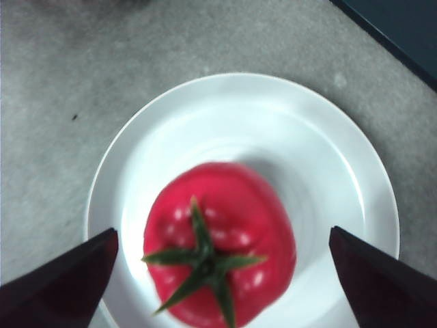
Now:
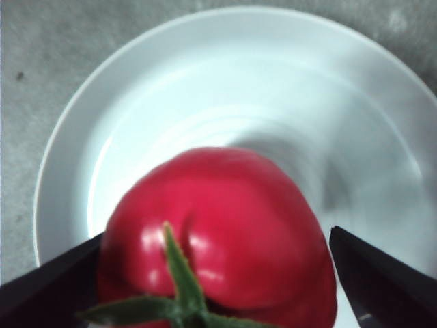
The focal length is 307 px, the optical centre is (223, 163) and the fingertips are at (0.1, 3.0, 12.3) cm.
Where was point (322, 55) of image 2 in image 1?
[288, 103]
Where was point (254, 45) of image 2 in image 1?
[243, 96]
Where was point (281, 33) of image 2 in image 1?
[261, 89]
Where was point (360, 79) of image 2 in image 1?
[313, 119]
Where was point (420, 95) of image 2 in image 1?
[352, 128]
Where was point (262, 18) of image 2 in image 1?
[248, 79]
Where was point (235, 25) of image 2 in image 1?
[231, 84]
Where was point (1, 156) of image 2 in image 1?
[53, 176]
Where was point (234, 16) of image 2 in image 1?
[230, 78]
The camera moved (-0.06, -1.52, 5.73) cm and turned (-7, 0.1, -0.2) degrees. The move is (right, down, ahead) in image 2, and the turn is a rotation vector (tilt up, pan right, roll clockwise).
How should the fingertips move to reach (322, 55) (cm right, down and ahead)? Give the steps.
In image 1: (288, 103)
Lens distortion: small
Corrected for the turn = (288, 103) rotated by (7, -0.1, 0.2) degrees = (290, 63)
Parallax in x = 290 - 322 = -32 px
Pixels from centre = 290 - 223 = 67 px
Depth = (focal length × move right - pixels from centre × move ahead) / parallax = (307 × (-0.06) - 67 × 5.73) / (-32) = (-18.42 - 383.91) / (-32) = -402.33 / (-32) = 12.6 cm
Right of the camera = (x - centre x) × depth / focal length = (322 - 223) × 12.6 / 307 = 4.1 cm
Down from the camera = (y - centre y) × depth / focal length = (55 - 163) × 12.6 / 307 = -4.4 cm
From the fingertips = (right, down, depth) - fingertips = (4.1, -4.4, 12.6) - (0.1, 3.0, 12.3) = (4.0, -7.4, 0.3) cm
Would closing now pinch that exact spot? no
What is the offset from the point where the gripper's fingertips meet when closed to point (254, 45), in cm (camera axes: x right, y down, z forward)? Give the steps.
In image 1: (243, 96)
Lens distortion: small, but there's too little parallax to triangulate reliably
Depth by eye ≈ 13.7 cm
Right of the camera = (x - centre x) × depth / focal length = (254 - 223) × 13.7 / 307 = 1.4 cm
Down from the camera = (y - centre y) × depth / focal length = (45 - 163) × 13.7 / 307 = -5.3 cm
From the fingertips = (right, down, depth) - fingertips = (1.4, -5.3, 13.7) - (0.1, 3.0, 12.3) = (1.3, -8.3, 1.4) cm
Would closing now pinch that exact spot? no
